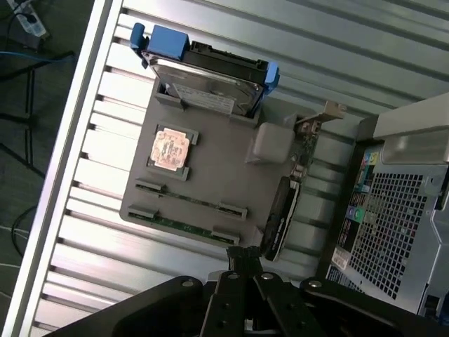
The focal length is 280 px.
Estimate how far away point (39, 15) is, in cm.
119.0
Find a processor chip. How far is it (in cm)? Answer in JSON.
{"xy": [170, 145], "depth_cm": 34.7}
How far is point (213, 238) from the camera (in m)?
0.342
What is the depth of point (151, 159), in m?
0.350
